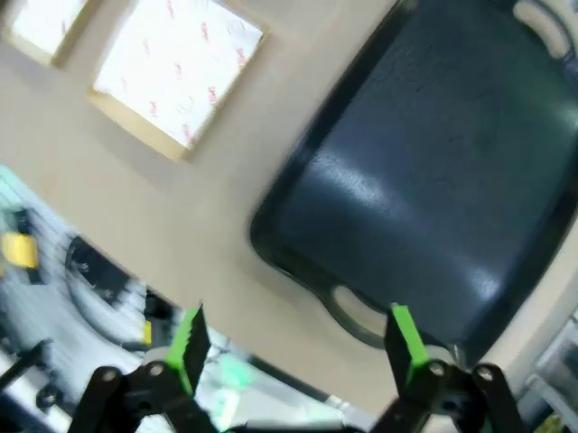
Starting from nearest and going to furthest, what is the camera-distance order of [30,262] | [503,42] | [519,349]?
[503,42], [519,349], [30,262]

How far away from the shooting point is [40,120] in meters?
0.29

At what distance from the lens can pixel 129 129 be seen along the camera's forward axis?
27.0 cm

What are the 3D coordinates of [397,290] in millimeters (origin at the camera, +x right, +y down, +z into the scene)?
(103, 66, 309)

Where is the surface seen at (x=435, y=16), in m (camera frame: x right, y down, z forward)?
(0.140, -0.204, 0.256)

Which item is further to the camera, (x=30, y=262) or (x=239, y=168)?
(x=30, y=262)

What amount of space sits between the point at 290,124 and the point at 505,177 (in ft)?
0.73

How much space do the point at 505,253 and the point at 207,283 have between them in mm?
313

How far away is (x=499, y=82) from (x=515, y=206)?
5.07 inches

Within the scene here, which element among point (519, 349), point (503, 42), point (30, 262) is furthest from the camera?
point (30, 262)

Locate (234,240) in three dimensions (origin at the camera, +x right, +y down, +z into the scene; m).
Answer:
(-0.056, 0.016, 0.309)

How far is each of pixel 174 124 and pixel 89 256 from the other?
0.32 metres

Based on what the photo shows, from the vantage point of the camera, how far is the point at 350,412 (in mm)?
340

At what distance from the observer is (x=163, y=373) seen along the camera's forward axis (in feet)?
0.28

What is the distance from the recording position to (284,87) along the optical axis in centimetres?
28.0

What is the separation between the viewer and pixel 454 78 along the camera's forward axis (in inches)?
10.53

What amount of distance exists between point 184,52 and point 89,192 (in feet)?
0.58

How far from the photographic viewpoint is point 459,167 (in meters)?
0.28

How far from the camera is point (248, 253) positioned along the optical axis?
1.015ft

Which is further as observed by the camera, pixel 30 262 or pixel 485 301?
pixel 30 262

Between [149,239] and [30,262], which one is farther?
[30,262]

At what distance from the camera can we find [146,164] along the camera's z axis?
0.978 ft

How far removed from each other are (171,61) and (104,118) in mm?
92
